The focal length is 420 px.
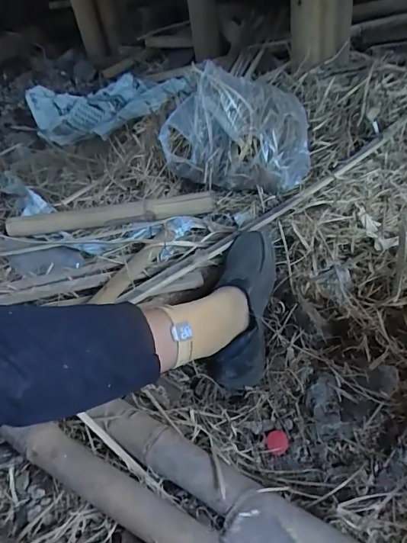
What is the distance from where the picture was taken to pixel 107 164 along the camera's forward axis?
1.046 m

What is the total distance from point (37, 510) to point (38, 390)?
20.6 cm

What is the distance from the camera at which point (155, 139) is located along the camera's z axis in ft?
3.087

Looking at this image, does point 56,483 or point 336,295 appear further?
point 336,295

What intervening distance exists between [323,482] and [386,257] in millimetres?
395

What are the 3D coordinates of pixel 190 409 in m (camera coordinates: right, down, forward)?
(-0.018, 0.194, 0.597)

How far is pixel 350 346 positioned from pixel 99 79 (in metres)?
1.406

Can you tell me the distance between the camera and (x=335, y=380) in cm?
61.1

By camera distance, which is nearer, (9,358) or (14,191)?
(9,358)

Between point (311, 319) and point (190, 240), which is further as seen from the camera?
point (190, 240)

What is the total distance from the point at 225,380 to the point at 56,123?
41.83 inches

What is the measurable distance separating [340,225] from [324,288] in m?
0.123

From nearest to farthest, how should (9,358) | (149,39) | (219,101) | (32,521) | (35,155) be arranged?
(9,358) < (32,521) < (219,101) < (35,155) < (149,39)

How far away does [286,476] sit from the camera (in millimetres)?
557

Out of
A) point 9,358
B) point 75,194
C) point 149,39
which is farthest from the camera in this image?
point 149,39

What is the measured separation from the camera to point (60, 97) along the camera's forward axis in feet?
4.068

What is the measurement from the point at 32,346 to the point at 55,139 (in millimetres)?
1007

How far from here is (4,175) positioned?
42.14 inches

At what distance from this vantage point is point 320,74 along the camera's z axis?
3.521 ft

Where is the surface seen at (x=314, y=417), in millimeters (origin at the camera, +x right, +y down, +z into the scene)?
(150, 197, 574)

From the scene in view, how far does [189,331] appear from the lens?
565 mm

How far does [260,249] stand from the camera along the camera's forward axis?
2.318ft

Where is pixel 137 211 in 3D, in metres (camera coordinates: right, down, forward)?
(-0.136, -0.123, 0.875)
